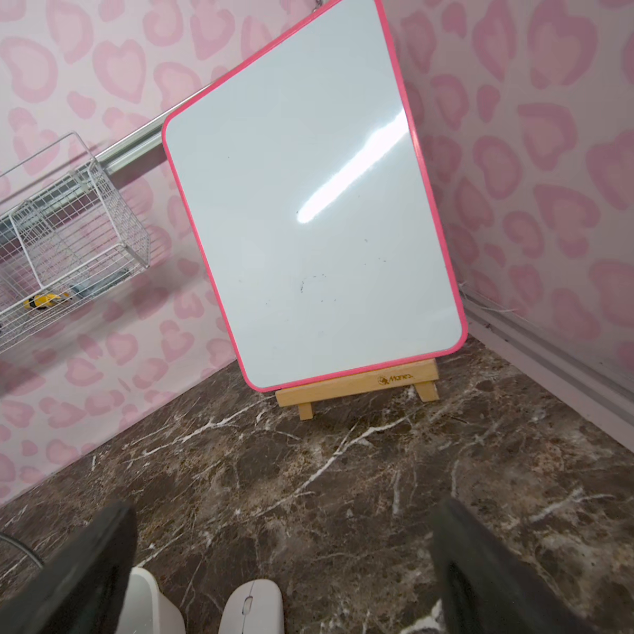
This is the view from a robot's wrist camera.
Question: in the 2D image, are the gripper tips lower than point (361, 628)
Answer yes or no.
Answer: No

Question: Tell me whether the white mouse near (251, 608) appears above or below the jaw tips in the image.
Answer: Below

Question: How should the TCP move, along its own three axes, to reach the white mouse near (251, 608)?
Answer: Left 24 millimetres, down 258 millimetres and forward 107 millimetres

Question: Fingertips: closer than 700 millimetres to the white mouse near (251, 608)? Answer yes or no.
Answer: Yes

